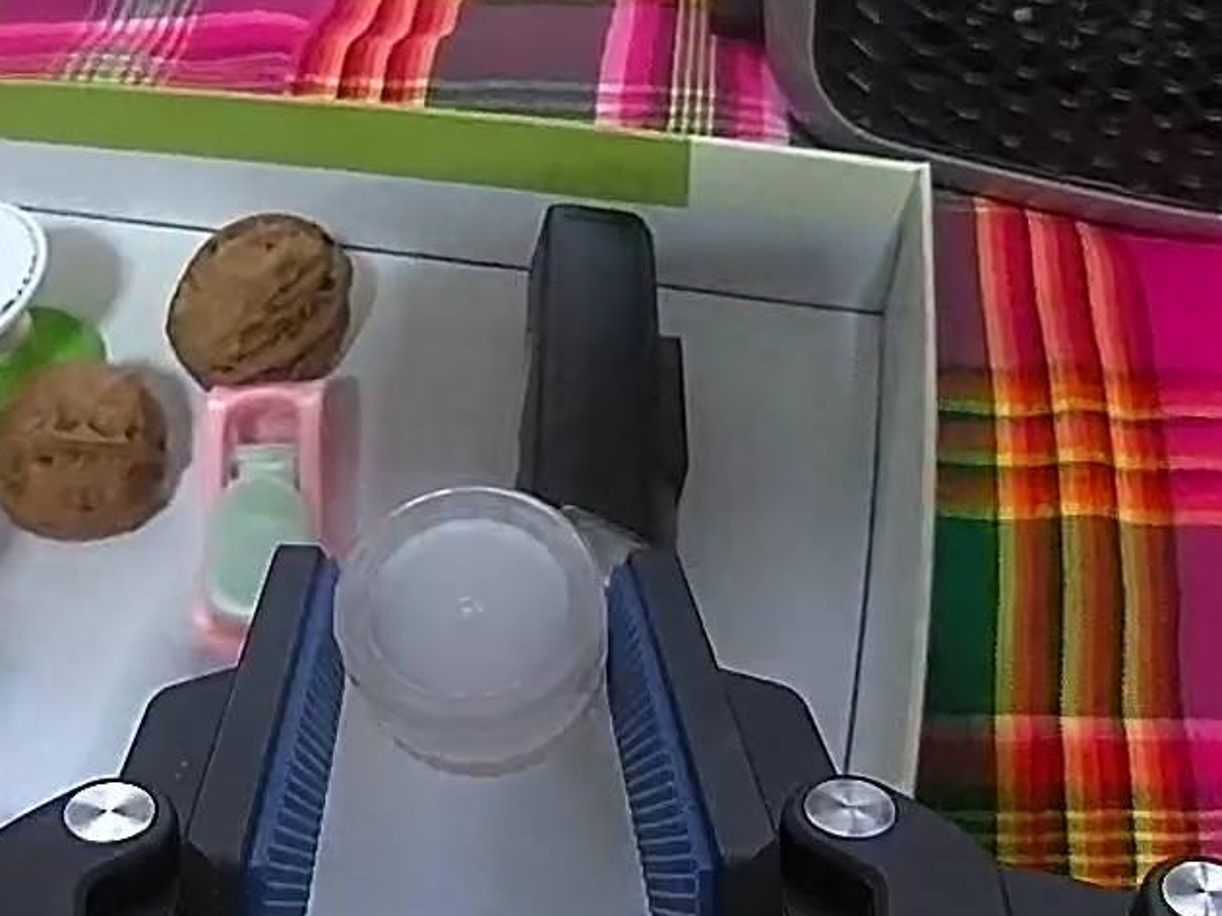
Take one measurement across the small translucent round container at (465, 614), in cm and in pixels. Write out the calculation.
Actual size: about 2.9 cm
Edge pixels: (468, 488), (468, 773)
Size in pixels = 773 - 488 = 285 px
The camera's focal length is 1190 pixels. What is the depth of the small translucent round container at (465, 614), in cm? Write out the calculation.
Distance from the camera = focal length * actual size / size in pixels = 1190 * 2.9 / 285 = 12.1 cm
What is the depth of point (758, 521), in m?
0.174
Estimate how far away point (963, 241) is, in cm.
20.8
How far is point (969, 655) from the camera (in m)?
0.157
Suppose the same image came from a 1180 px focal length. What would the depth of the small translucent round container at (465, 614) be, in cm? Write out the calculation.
Distance from the camera = focal length * actual size / size in pixels = 1180 * 2.9 / 285 = 12.0 cm
